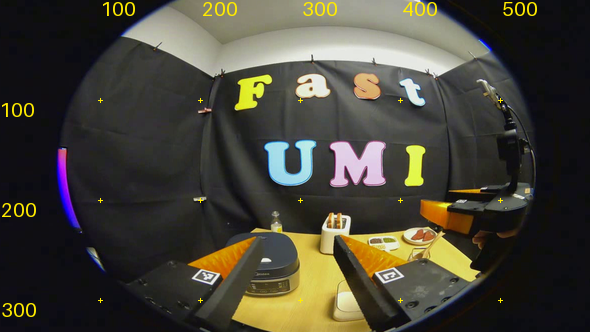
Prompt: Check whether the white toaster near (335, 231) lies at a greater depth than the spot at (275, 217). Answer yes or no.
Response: no

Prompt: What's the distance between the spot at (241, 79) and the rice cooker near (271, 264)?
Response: That's roughly 139.2 cm.

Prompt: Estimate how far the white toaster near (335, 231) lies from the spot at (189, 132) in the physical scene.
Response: Approximately 116.5 cm.

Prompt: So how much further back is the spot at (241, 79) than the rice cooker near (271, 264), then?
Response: 77.0 cm, approximately.

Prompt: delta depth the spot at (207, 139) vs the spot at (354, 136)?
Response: Around 14.6 cm deeper.

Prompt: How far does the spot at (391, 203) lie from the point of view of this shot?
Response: That's 85.3 cm.

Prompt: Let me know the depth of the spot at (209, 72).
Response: 117.3 cm from the camera.

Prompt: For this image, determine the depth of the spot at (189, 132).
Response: Roughly 95.9 cm.

